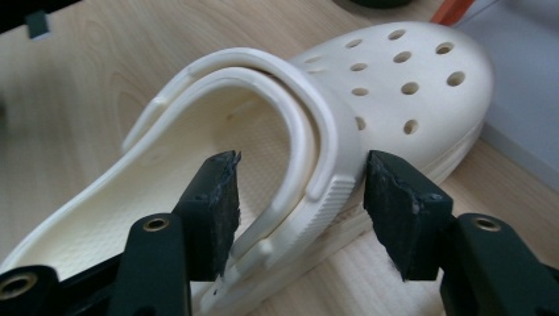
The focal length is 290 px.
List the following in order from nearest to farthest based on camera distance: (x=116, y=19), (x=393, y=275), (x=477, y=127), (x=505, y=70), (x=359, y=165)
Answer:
(x=359, y=165)
(x=477, y=127)
(x=393, y=275)
(x=505, y=70)
(x=116, y=19)

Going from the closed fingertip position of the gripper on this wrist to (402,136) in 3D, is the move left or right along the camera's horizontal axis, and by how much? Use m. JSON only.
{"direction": "right", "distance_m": 0.034}

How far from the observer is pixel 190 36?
0.878 feet

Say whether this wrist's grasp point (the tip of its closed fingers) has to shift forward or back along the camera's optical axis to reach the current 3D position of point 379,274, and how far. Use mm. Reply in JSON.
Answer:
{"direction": "forward", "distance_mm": 37}

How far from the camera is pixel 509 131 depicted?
170 millimetres

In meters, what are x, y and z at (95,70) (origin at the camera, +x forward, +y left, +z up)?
(0.261, 0.168, 0.080)

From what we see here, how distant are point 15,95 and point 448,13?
0.368 metres

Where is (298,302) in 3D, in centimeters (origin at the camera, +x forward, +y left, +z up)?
(14.8, -1.0, -7.5)

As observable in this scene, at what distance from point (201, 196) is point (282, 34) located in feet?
0.713

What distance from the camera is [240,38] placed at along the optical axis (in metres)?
0.256

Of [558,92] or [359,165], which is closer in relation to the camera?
[359,165]

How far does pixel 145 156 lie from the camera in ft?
0.479

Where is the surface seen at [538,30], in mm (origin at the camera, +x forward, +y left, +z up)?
(210, -191, 93)

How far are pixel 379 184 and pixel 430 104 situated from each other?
0.060 metres

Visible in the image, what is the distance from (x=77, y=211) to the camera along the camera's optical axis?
0.477 ft

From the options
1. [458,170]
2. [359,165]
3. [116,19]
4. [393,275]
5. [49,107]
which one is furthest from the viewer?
[116,19]

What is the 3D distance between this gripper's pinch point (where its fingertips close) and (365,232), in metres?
0.070

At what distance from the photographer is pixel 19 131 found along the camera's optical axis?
0.772 ft

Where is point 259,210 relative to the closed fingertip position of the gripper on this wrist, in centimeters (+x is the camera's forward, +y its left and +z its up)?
(6.2, 2.1, -2.5)

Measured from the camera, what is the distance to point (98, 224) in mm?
150

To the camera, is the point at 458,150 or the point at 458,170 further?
the point at 458,170

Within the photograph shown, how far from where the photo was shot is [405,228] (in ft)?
0.238

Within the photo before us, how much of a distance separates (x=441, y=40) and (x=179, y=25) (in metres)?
0.236

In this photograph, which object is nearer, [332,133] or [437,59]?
[332,133]

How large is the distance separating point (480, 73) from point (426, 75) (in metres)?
0.025

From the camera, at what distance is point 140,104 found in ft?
0.760

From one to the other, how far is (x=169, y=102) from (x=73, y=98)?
173mm
